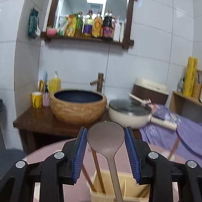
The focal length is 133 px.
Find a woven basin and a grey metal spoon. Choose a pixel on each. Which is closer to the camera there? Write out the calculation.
Woven basin: pixel (78, 105), depth: about 71.6 cm
Grey metal spoon: pixel (106, 139), depth: about 12.6 cm
Depths: 12.6 < 71.6
Closer to the camera: grey metal spoon
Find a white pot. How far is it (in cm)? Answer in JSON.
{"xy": [130, 117], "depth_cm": 74.8}
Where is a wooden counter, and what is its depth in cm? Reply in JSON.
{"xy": [36, 120], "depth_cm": 75.4}
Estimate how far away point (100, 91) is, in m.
1.081
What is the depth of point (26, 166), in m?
0.064
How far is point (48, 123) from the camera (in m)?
0.739
